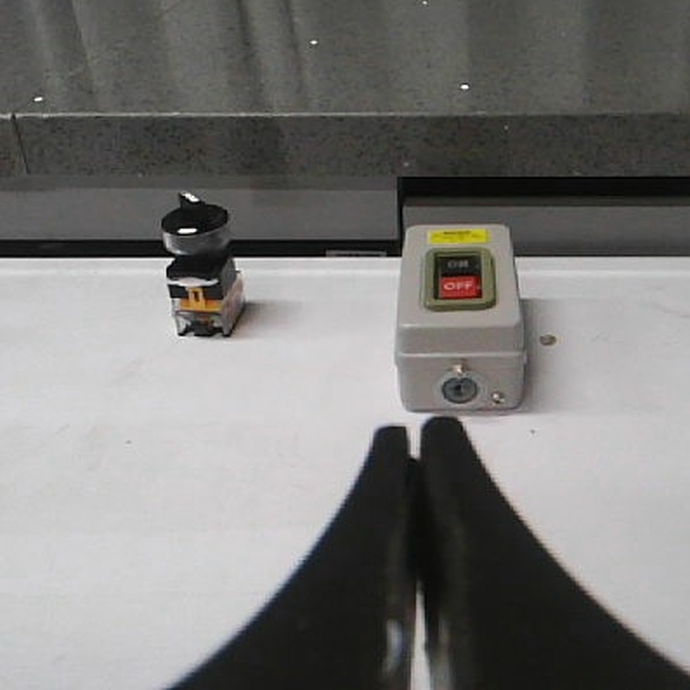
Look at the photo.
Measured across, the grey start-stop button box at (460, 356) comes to 0.06 meters.
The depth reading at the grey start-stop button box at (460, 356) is 0.38 meters.
